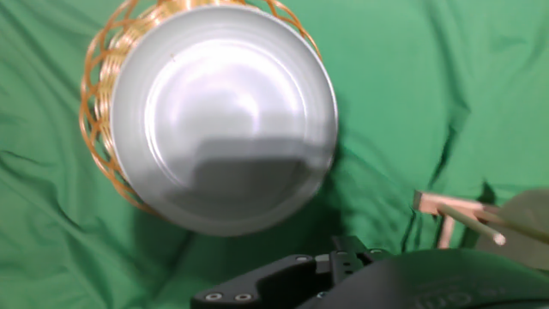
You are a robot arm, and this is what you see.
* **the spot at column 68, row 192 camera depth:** 37.7 cm
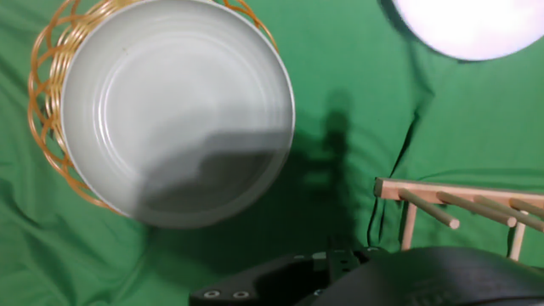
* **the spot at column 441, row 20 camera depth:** 38.2 cm
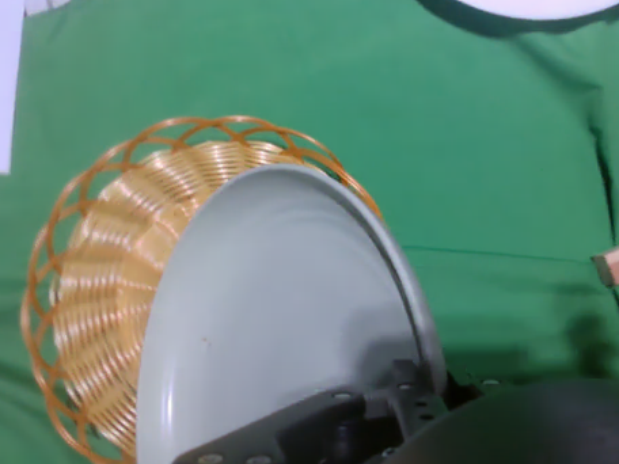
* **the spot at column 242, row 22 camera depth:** 40.6 cm
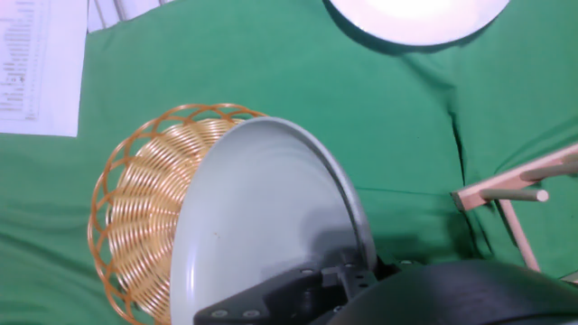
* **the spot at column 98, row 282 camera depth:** 39.6 cm
